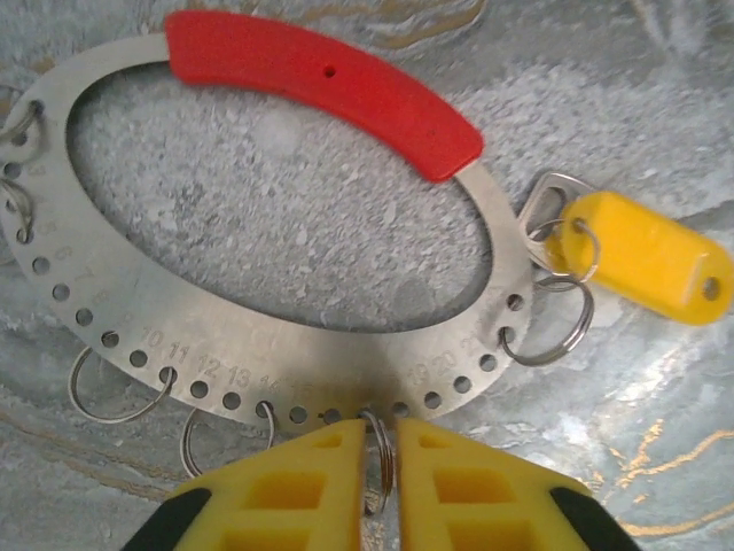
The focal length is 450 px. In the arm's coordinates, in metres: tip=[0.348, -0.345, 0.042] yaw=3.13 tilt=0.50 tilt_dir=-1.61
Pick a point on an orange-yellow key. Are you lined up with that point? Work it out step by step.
Orange-yellow key: at (642, 258)
Spot straight below the gripper: (378, 429)
Error right in the picture: about 0.064 m
Error up in the picture: about 0.041 m
Picture right, in the arm's axes = (cos(yaw), sin(yaw)) = (cos(3.13), sin(3.13)) = (-1.000, 0.012)
Picture up, in the arm's axes = (-sin(yaw), cos(yaw)) = (-0.012, -1.000)
Move = error right * picture right + error up * picture up = 0.064 * (-1.000, 0.012) + 0.041 * (-0.012, -1.000) = (-0.064, -0.040) m
Target = tip + move = (0.348, -0.345) + (-0.064, -0.040) = (0.284, -0.385) m
Distance to move = sqrt((-0.064)^2 + (-0.040)^2) = 0.075 m
Lined up (within 0.02 m)? 0.075 >= 0.02, so no
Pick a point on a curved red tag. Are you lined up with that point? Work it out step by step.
Curved red tag: at (327, 86)
Spot straight below the gripper: (378, 429)
Error right in the picture: about -0.013 m
Error up in the picture: about 0.082 m
Picture right, in the arm's axes = (cos(yaw), sin(yaw)) = (cos(3.13), sin(3.13)) = (-1.000, 0.012)
Picture up, in the arm's axes = (-sin(yaw), cos(yaw)) = (-0.012, -1.000)
Move = error right * picture right + error up * picture up = -0.013 * (-1.000, 0.012) + 0.082 * (-0.012, -1.000) = (0.012, -0.082) m
Target = tip + move = (0.348, -0.345) + (0.012, -0.082) = (0.360, -0.427) m
Distance to move = sqrt(0.012^2 + (-0.082)^2) = 0.083 m
Lined up (within 0.02 m)? 0.083 >= 0.02, so no
